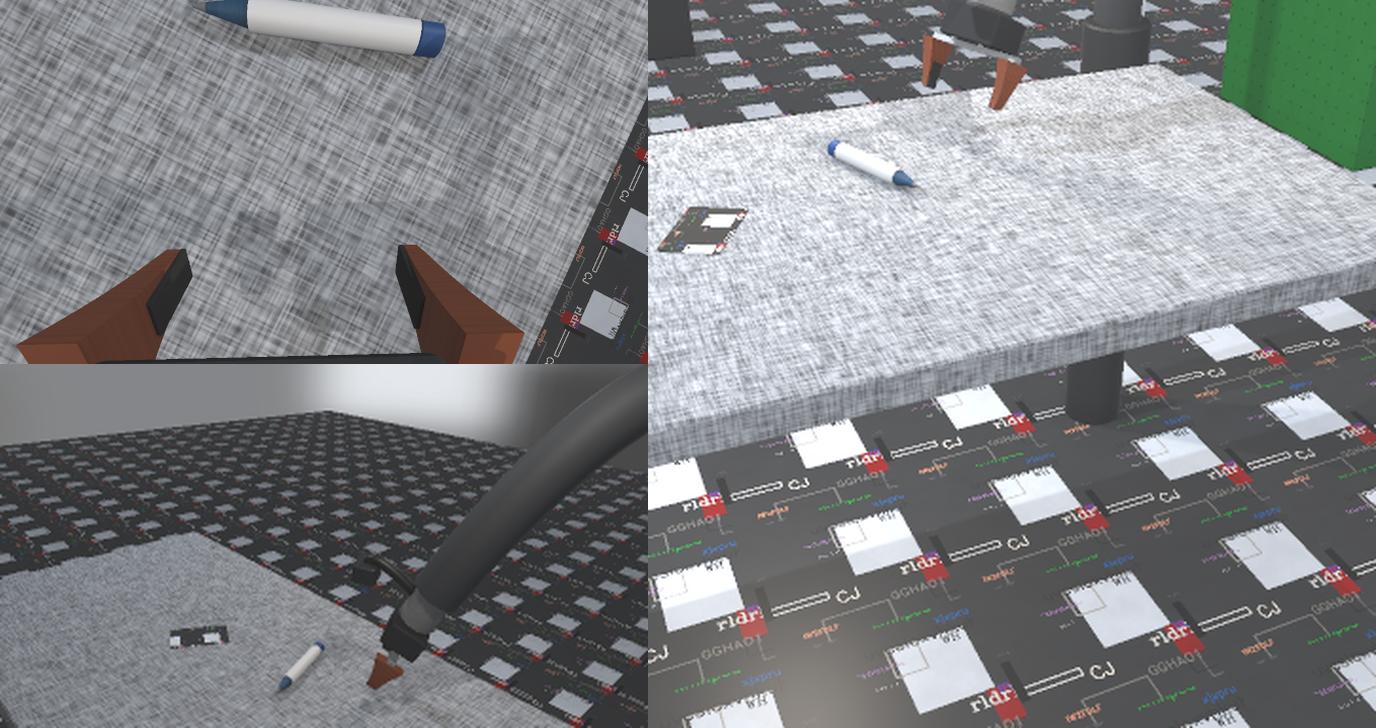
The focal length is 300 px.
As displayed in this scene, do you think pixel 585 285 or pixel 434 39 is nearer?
pixel 434 39

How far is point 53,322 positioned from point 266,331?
4.20 inches

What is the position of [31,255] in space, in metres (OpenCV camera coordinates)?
(-0.147, 0.037, 0.153)

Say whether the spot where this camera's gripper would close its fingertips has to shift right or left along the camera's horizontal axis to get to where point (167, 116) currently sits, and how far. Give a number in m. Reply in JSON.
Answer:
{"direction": "left", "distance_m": 0.071}

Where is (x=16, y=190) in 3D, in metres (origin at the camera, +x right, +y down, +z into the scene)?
(-0.156, 0.004, 0.154)

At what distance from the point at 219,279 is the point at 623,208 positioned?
3.517 feet

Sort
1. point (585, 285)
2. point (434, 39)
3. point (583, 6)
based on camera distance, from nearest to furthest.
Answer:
point (434, 39), point (583, 6), point (585, 285)

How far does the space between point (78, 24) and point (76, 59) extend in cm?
1.9

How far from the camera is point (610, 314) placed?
79.5 cm

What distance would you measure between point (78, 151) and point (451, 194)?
0.198 metres

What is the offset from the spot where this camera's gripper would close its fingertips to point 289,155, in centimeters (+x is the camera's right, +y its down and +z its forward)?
(-0.7, -4.3, 4.8)

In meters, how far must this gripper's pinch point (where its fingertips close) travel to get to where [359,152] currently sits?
0.074

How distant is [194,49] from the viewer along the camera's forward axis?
0.527 feet

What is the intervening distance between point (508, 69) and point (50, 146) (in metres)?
0.248

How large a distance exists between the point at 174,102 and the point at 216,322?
11.7cm

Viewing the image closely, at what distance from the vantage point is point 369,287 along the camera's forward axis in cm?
16.2

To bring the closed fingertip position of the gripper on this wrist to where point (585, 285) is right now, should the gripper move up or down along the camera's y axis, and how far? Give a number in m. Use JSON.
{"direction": "down", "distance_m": 0.242}

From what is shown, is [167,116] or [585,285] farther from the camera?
[585,285]

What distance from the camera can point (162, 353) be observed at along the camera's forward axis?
15.5cm

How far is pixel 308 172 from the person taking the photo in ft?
0.532

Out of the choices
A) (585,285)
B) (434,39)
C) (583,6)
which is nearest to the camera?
(434,39)

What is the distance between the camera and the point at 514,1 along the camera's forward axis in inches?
6.76

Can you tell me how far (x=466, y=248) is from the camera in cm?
16.6

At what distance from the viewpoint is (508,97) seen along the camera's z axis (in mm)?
170

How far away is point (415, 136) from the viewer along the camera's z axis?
0.544 feet

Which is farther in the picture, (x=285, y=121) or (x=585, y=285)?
(x=585, y=285)

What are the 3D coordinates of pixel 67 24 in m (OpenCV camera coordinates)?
(-0.133, -0.082, 0.158)
